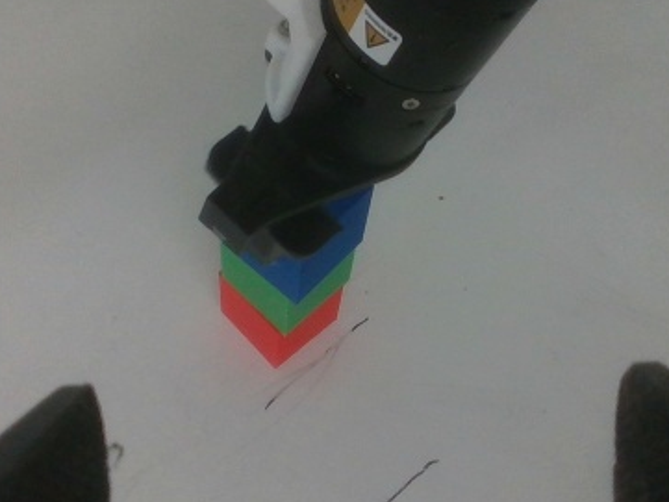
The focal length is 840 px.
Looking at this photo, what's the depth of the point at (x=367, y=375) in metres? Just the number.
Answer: 0.490
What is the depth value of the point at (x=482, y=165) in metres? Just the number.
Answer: 0.572
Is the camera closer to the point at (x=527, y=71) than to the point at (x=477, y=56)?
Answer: no
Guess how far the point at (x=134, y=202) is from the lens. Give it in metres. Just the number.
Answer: 0.543
